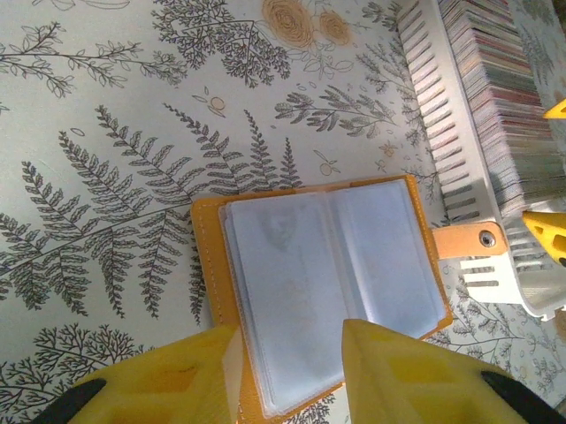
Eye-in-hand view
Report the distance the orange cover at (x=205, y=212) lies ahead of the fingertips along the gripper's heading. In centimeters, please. 6.7 centimeters
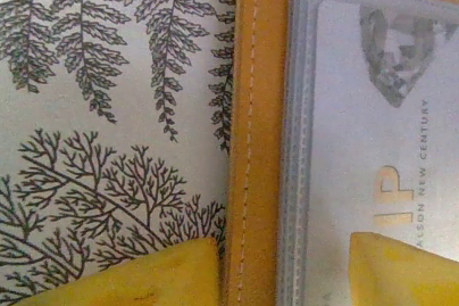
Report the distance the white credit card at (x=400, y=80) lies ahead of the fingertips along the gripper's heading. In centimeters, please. 2.7 centimeters
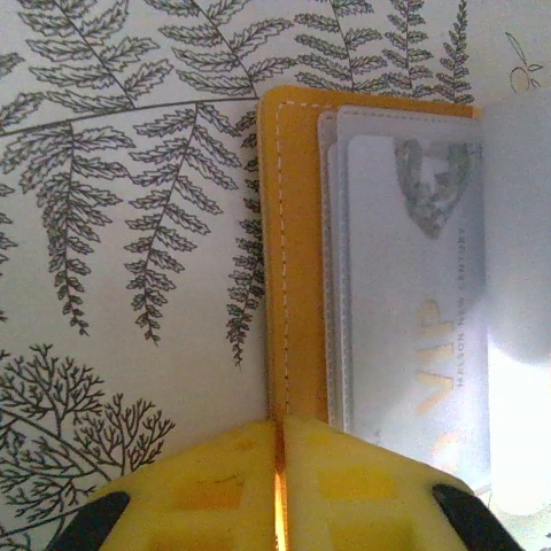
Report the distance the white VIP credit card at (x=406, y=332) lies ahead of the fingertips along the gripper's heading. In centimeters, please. 1.3 centimeters
